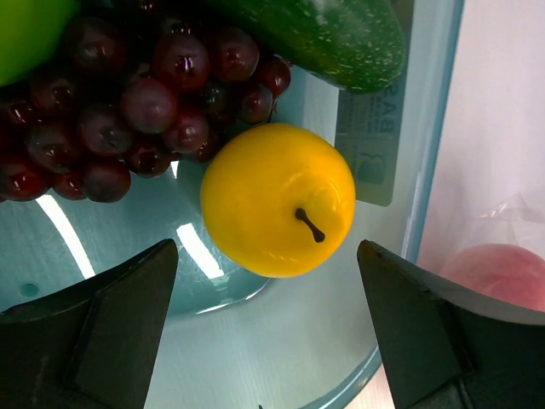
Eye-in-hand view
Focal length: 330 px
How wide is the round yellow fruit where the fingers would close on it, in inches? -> 3.0 in
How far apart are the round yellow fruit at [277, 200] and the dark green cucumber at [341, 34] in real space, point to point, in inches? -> 2.8 in
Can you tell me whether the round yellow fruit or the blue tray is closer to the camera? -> The round yellow fruit
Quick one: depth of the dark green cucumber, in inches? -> 4.9 in
